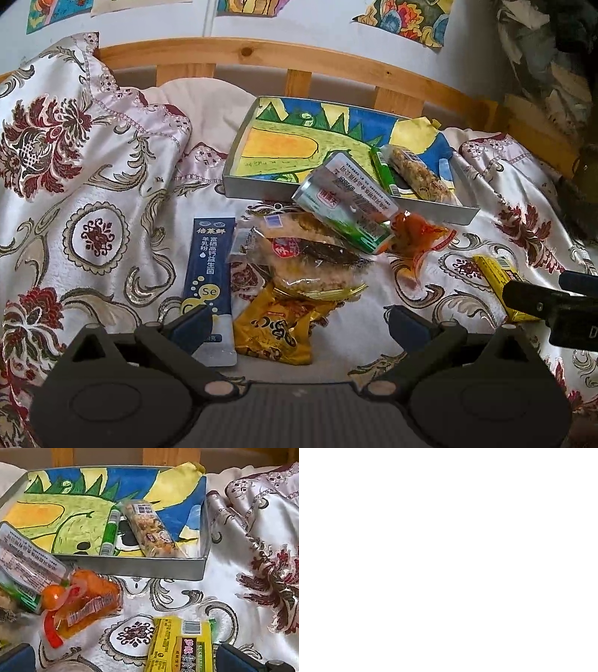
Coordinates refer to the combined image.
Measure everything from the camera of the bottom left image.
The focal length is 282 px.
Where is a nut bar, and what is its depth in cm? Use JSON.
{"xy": [152, 534], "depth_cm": 34.2}
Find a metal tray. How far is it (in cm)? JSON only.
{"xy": [160, 569], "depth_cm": 32.2}
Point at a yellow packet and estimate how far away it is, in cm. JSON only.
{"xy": [178, 665], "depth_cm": 19.2}
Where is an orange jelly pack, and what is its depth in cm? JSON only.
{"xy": [85, 607], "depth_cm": 26.7}
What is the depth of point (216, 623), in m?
0.24
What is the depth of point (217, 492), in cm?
41.3
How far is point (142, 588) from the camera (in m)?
0.32
